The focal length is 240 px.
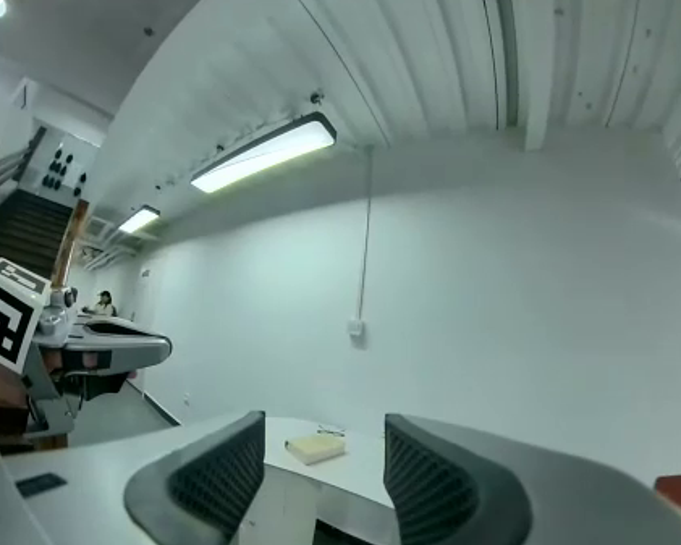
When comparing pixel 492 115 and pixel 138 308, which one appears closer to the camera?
pixel 492 115

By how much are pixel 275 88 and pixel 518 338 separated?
188.7cm

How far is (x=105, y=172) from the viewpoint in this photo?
175.4 cm

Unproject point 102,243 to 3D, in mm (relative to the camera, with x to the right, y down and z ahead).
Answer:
(-4364, -633, 3322)

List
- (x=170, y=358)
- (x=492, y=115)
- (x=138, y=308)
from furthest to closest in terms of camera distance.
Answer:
(x=138, y=308)
(x=170, y=358)
(x=492, y=115)

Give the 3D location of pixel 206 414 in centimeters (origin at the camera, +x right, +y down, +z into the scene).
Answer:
(-119.8, 128.3, 178.8)

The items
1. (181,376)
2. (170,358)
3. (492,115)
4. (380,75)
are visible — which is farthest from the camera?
(170,358)

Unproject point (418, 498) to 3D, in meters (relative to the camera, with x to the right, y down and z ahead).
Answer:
(0.033, 0.089, 0.073)

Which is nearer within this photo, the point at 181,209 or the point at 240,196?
the point at 240,196

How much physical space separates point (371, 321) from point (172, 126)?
2.037 metres

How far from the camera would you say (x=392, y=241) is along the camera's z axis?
4.795 feet

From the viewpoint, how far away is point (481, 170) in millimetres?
1320

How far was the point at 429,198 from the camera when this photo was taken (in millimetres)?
1427

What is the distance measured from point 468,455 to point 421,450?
19 millimetres

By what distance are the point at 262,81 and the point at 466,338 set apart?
181.3cm

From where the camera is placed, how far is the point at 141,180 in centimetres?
214.6

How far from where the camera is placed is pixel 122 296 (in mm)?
3764

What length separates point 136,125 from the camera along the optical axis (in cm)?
134.7

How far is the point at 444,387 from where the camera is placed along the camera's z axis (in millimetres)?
1100

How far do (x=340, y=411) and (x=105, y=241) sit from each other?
483.3cm

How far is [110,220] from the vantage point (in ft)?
9.600

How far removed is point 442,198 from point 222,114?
61.17 inches

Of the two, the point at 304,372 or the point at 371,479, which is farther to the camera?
the point at 304,372
